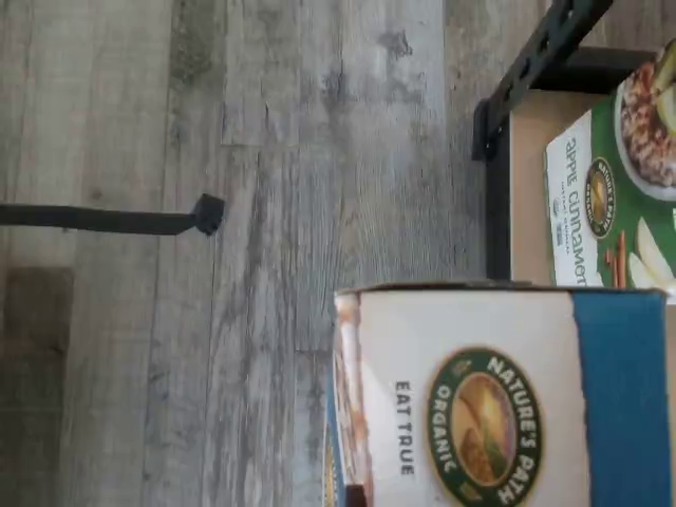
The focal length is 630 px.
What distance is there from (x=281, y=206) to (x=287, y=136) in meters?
0.06

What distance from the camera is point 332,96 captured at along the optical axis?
0.57 m

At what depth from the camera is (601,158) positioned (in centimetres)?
39.0

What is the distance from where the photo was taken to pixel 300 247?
544 mm

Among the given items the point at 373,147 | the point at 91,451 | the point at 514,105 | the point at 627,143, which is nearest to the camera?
the point at 627,143

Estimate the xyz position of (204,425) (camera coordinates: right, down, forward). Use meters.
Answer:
(-0.114, 0.128, 0.513)

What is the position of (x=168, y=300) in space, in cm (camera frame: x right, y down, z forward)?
(-14.8, 2.9, 53.0)

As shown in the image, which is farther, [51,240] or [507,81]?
[51,240]

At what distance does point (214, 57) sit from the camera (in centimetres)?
57.2

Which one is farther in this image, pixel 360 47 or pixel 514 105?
pixel 360 47

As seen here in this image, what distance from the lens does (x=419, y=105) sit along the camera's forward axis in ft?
1.88

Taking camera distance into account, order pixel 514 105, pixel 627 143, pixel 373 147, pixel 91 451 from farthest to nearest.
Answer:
1. pixel 373 147
2. pixel 91 451
3. pixel 514 105
4. pixel 627 143

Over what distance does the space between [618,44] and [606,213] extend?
0.930ft

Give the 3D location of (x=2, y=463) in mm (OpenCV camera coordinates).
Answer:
(-269, 155, 500)

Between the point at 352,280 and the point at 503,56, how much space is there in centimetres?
25.1

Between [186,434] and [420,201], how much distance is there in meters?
0.28

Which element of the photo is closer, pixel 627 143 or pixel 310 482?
pixel 627 143

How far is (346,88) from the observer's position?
0.57m

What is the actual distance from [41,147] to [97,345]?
0.18 m

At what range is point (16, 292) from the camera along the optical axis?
0.53 m

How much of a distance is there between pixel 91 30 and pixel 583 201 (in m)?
0.45

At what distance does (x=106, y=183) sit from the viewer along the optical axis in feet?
1.79

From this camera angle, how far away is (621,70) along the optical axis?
447mm
